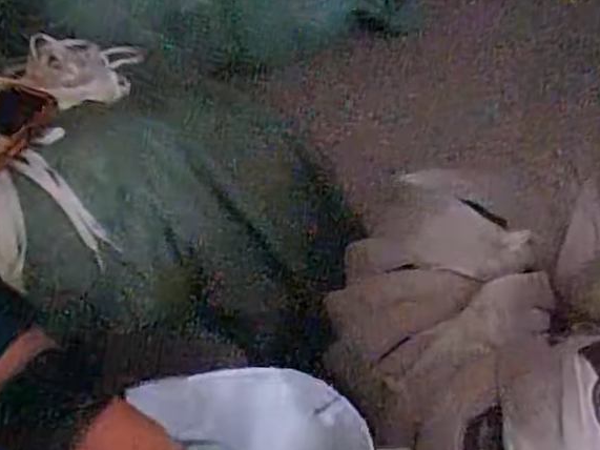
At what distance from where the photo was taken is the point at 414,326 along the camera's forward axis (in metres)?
0.622

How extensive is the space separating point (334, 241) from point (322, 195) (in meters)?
0.053

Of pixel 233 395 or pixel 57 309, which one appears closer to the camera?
pixel 233 395

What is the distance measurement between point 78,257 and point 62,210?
0.145 ft

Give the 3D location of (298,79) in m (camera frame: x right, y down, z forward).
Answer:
(-0.001, -0.125, 0.592)

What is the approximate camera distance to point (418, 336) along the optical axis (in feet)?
1.967

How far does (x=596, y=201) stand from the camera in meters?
0.648

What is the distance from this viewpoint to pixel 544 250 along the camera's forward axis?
669mm

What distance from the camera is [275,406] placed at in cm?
42.5

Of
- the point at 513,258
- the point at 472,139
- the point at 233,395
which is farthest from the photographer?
the point at 513,258

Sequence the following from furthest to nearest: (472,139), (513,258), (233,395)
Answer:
(513,258) → (472,139) → (233,395)

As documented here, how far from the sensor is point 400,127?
613mm

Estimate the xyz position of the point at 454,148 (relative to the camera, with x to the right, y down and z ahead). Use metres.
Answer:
(0.137, -0.068, 0.617)

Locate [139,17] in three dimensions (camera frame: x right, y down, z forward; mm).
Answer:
(-131, -169, 559)

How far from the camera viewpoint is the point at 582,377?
0.462 meters

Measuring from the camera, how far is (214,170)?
0.674m

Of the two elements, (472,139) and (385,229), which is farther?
(385,229)

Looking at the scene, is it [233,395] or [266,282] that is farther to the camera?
[266,282]

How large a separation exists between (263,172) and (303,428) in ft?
0.978

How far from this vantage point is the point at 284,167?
0.664 meters

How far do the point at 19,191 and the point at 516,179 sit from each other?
438 millimetres

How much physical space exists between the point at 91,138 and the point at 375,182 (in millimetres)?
272

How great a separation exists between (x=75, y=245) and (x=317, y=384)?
305 mm
